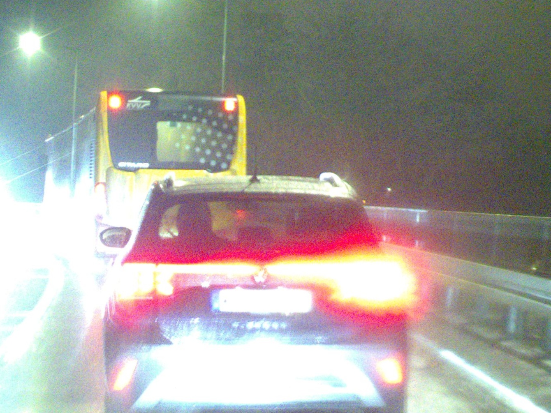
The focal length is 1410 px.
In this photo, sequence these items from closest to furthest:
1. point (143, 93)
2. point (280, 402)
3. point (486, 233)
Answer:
point (280, 402), point (143, 93), point (486, 233)

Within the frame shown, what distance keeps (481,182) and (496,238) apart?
985 inches

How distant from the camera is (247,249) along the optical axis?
276 inches

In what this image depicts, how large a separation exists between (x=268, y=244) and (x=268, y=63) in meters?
0.90

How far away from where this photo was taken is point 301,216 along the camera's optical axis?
7.16 meters

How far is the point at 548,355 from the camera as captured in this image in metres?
12.0

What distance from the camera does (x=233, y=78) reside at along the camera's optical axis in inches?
272

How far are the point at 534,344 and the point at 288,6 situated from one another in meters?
6.63

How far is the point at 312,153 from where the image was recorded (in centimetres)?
717

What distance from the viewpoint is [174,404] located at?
6.92 m

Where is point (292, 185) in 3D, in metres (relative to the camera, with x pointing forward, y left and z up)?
(7.38, -0.09, 0.11)

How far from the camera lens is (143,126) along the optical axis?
73.8 feet

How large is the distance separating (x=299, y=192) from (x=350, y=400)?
3.59 feet

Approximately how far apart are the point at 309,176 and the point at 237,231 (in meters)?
0.46

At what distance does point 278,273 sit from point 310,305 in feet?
0.75

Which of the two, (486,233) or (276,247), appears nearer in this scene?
(276,247)

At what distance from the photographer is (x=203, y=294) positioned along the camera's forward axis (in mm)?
7029

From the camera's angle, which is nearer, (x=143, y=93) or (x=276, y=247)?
(x=276, y=247)

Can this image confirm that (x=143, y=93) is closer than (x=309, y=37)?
No

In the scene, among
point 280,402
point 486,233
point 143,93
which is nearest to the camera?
point 280,402

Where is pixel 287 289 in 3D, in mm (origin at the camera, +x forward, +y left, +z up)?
(7073, -61, -412)

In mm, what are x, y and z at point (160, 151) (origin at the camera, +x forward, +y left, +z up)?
(22700, 1852, 884)

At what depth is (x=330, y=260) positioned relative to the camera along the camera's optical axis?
7040 millimetres
